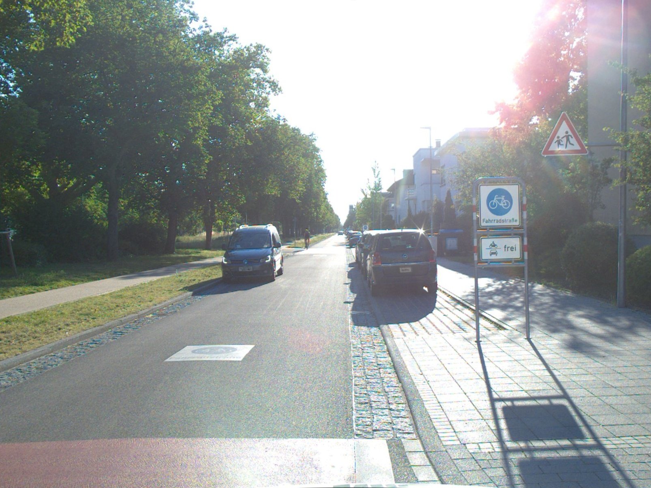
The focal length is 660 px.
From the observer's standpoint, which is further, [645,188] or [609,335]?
[645,188]

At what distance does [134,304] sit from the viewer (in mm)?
15090

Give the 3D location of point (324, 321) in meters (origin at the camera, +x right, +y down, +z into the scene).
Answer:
(-0.03, 1.39, 12.42)

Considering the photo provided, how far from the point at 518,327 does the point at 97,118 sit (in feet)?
66.5

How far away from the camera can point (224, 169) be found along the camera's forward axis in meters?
47.9

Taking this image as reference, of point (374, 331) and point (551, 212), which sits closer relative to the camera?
point (374, 331)

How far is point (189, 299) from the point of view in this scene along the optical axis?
17299mm

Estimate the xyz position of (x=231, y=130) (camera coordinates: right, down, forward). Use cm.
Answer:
(-521, -602, 3675)

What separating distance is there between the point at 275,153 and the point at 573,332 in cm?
3777

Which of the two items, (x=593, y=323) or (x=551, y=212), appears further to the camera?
(x=551, y=212)

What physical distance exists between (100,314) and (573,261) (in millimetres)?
10408

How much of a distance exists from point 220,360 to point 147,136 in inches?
931

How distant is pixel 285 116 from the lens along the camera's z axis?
47.4 m

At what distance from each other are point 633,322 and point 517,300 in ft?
12.5

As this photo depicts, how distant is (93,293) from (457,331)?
9.97 metres

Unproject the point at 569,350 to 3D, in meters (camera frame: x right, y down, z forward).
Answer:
(3.15, 1.31, 8.36)

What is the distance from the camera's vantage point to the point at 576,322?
1027 cm

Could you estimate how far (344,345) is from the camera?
957cm

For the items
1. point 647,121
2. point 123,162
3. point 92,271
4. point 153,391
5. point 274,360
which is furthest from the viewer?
point 123,162

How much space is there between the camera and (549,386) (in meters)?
6.51

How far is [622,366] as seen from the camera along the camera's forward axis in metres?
7.25

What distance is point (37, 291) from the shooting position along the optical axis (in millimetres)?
17124

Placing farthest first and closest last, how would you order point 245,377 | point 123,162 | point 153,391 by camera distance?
point 123,162, point 245,377, point 153,391
